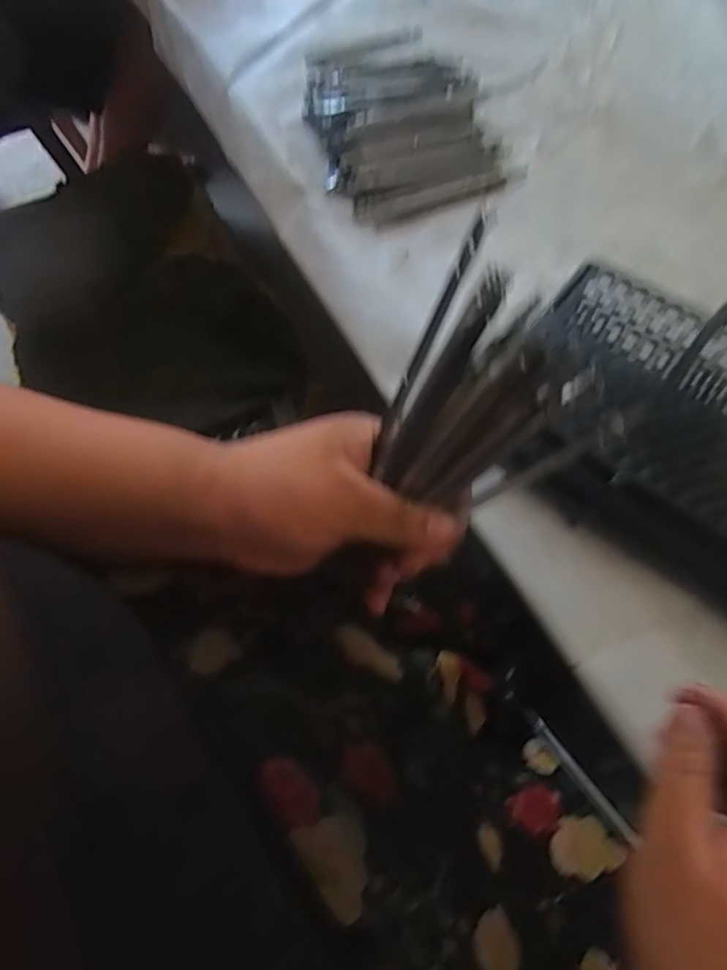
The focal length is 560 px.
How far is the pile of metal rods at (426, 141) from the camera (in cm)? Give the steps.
Edge pixels: (320, 147), (483, 92)
True span: about 16.4 cm
Apparent span = sqrt((483 - 320)^2 + (147 - 92)^2) = 172 px
Depth = focal length * true span / apparent span = 560 * 16.4 / 172 = 53.4 cm
